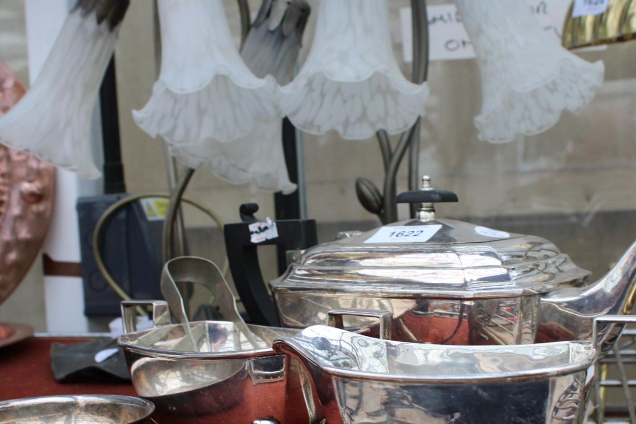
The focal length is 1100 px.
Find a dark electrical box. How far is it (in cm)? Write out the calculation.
Pixel: (120, 251)
Opposite edges: (112, 317), (124, 194)
Size in the image = sqrt((124 - 112)^2 + (317 - 194)^2) = 124 px
Real size: about 9.1 cm
Distance from the camera = focal length * real size / size in the image = 1100 * 9.1 / 124 = 80.7 cm
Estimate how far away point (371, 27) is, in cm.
51.9
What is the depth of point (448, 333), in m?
0.444
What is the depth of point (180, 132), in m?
0.549
